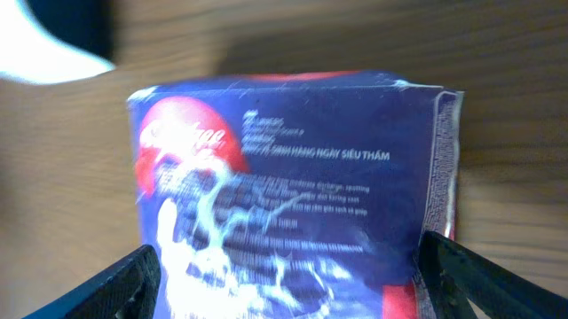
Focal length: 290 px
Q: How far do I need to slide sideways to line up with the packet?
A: 5 mm to the right
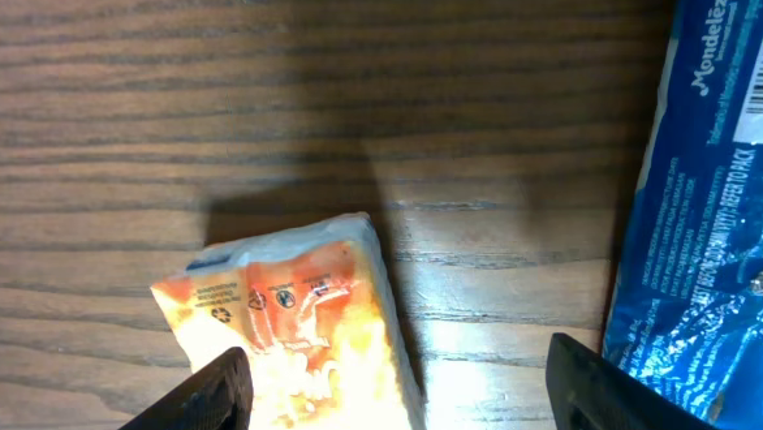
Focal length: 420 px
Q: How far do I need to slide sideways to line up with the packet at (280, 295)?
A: 25 mm to the left
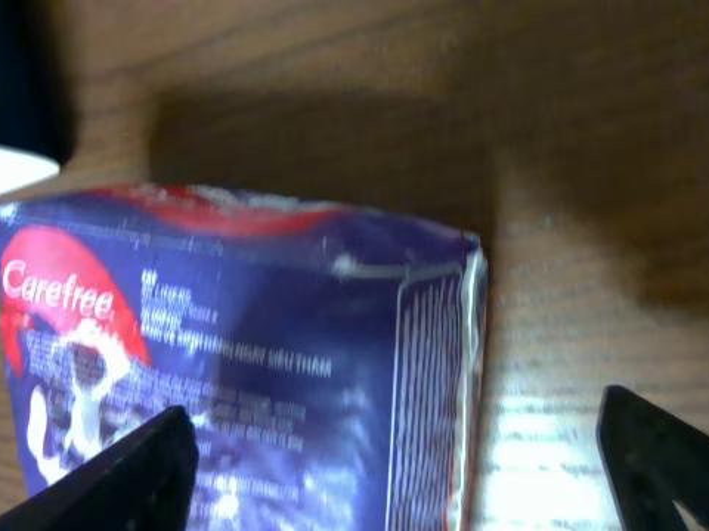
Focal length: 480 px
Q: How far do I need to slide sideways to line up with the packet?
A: 20 mm to the left
